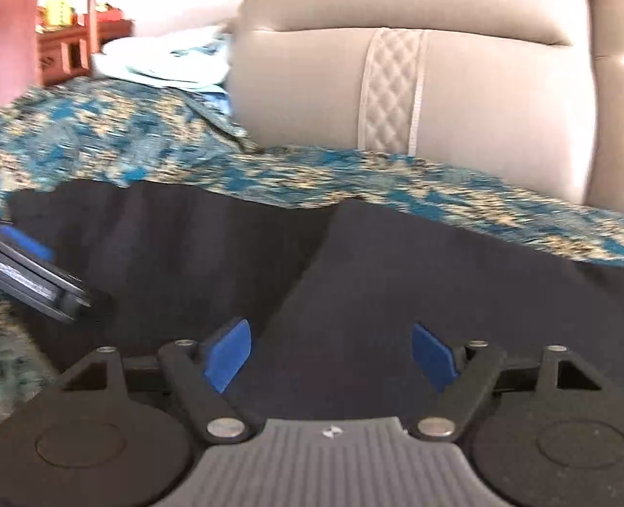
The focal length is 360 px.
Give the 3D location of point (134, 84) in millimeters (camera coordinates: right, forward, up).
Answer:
(-327, 543, 299)

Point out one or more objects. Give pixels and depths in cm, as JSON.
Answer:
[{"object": "pants", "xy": [433, 277], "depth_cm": 21.4}, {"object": "cream padded headboard", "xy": [433, 88], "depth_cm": 46.3}]

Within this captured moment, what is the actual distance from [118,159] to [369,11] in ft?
1.54

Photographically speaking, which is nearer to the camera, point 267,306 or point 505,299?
point 505,299

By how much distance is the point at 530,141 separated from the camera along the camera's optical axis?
42.8 centimetres

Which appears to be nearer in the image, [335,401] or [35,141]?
[335,401]

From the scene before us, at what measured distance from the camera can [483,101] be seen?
0.44 meters

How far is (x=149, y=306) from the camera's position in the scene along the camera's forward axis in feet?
0.73

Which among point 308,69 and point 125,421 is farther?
point 308,69

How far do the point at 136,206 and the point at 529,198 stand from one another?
445mm

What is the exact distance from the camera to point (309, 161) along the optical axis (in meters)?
0.54

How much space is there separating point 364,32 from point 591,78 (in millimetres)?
386

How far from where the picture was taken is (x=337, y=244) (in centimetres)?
24.3

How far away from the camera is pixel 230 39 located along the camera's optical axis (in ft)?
2.21

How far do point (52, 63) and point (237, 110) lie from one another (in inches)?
34.04

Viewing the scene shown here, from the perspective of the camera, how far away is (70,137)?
0.40m

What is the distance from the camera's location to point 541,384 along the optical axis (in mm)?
64

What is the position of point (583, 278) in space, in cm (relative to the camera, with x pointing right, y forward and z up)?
(18.5, 19.6, -2.0)
